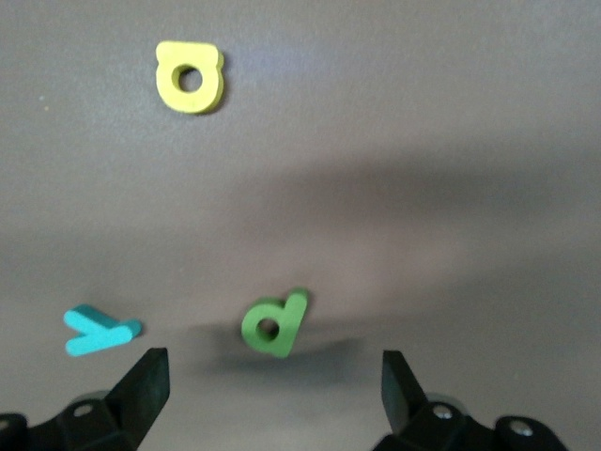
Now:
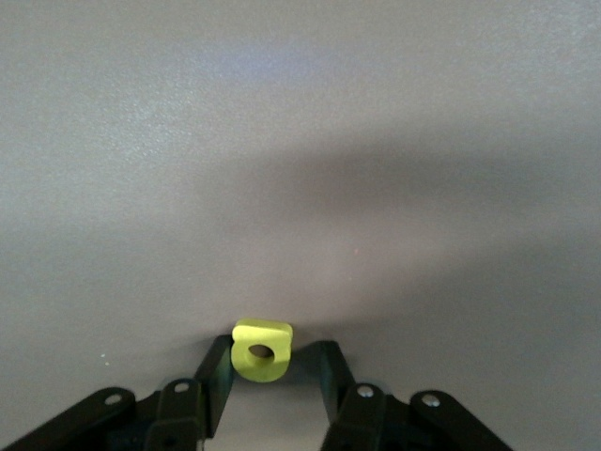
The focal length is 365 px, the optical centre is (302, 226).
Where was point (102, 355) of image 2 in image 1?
[42, 100]
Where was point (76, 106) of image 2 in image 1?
out of view
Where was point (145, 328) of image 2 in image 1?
[85, 64]
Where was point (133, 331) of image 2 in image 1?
[74, 69]
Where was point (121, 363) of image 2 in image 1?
[62, 109]
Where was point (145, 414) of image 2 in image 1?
on the gripper
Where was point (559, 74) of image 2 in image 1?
out of view
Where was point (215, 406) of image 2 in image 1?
on the gripper
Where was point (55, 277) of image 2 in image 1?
out of view
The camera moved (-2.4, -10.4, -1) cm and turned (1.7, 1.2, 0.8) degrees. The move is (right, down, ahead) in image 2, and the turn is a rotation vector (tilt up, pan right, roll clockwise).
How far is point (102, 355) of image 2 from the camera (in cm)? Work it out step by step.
Match in image 1: (42, 100)
Lens distortion: small
With the camera's turn undone = (42, 100) rotated by (-1.7, -1.2, -0.8) degrees = (31, 114)
Shift in y = 114 − 355 = -241 px
Pixels from centre = 114 − 226 = -112 px
Depth = (focal length × move down − pixels from centre × move ahead) ÷ shift = (365 × (-10.4) − (-112) × (-1)) ÷ (-241) = (-3796 − 112) ÷ (-241) = -3908 ÷ (-241) = 16.2 cm
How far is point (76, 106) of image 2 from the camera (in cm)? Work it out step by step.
Match in image 1: out of view, so can't triangulate
Estimated depth ≈ 13.9 cm
